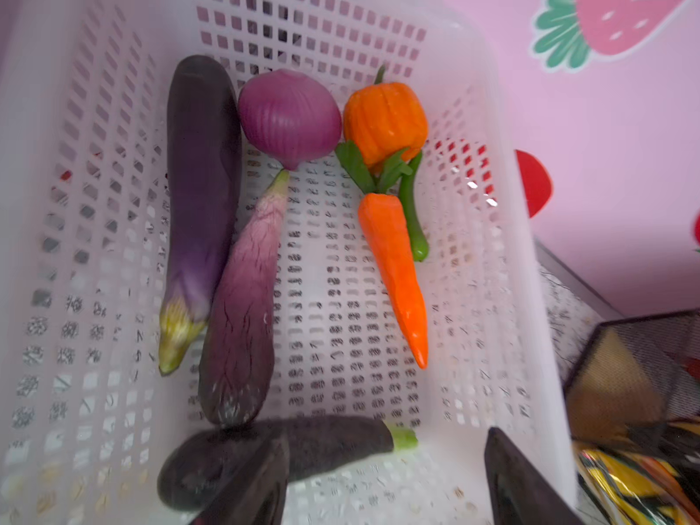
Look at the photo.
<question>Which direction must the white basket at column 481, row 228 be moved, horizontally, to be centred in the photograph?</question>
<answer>left</answer>
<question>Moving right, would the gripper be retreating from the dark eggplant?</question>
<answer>Yes</answer>
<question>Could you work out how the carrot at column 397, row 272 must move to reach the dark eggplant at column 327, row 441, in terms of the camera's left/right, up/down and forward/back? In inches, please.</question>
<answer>left: 1.8 / down: 3.9 / back: 2.0</answer>
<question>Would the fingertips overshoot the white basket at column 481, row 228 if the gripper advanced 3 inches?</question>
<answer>No</answer>
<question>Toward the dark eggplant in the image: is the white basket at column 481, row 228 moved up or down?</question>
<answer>down</answer>
